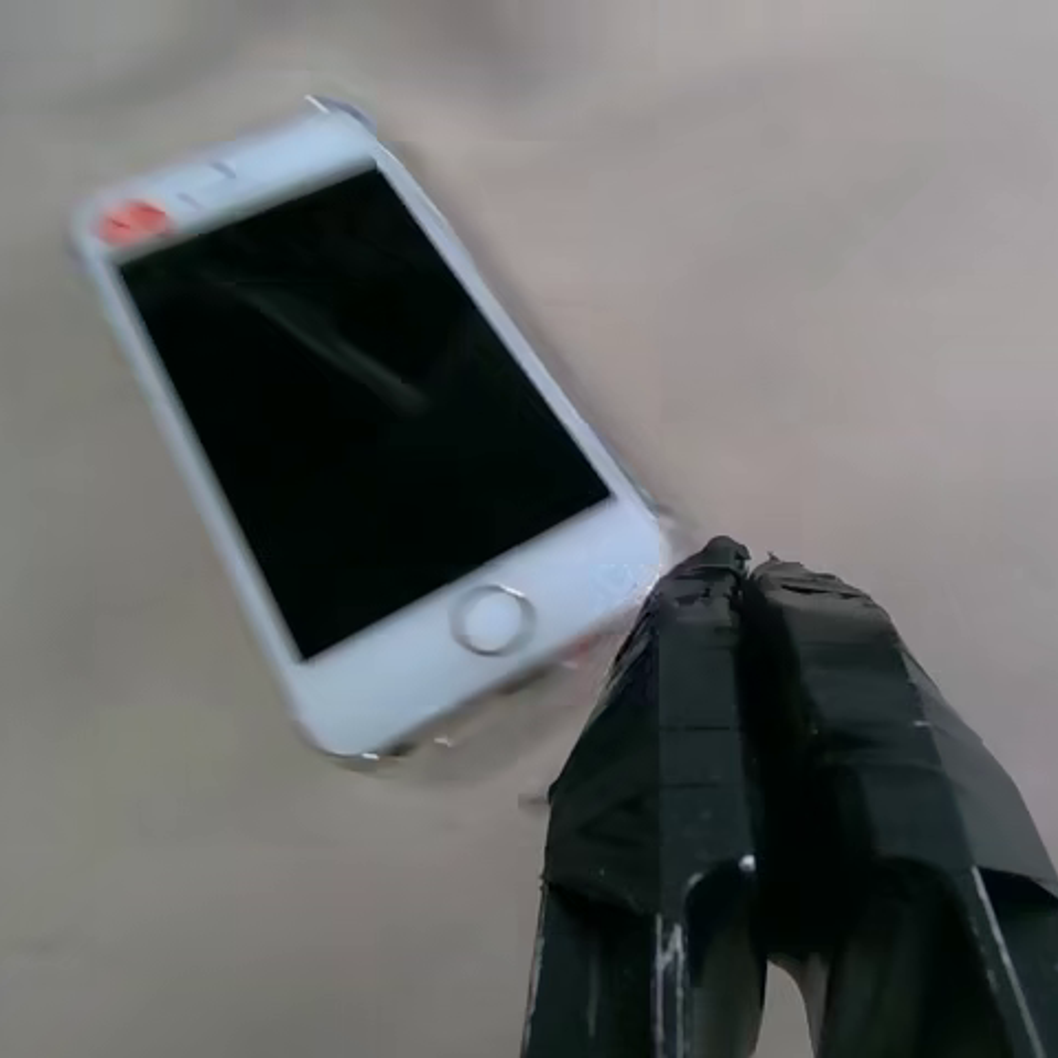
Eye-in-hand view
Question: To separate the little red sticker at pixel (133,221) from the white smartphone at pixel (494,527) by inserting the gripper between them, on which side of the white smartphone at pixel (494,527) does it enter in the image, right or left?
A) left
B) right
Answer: A) left

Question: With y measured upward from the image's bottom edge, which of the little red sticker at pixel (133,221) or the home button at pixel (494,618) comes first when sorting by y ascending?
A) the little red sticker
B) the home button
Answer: B) the home button

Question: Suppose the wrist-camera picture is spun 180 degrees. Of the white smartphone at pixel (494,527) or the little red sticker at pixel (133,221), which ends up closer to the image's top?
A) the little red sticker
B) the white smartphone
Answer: B) the white smartphone

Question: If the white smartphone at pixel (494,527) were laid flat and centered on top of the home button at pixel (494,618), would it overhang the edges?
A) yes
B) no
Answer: A) yes

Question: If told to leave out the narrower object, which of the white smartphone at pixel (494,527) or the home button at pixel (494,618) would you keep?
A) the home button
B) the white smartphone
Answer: B) the white smartphone

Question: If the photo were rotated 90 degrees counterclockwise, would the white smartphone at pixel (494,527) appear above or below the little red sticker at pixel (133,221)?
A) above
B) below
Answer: A) above

